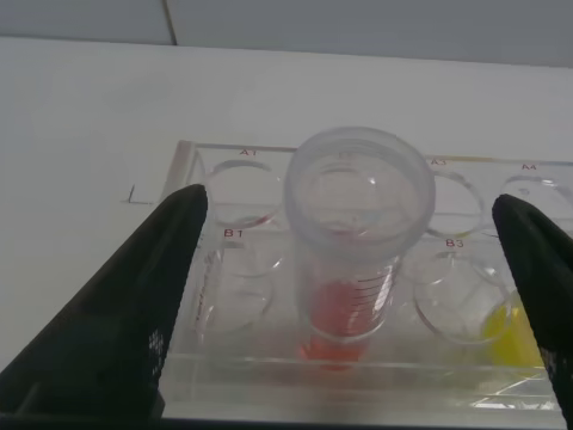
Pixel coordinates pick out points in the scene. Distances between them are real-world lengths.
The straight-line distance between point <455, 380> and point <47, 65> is 35.4cm.
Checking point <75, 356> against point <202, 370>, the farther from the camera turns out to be point <202, 370>.
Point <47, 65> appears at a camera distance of 31.4cm.
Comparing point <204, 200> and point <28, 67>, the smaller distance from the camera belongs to point <204, 200>.
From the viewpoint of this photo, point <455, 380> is 16.6cm away.
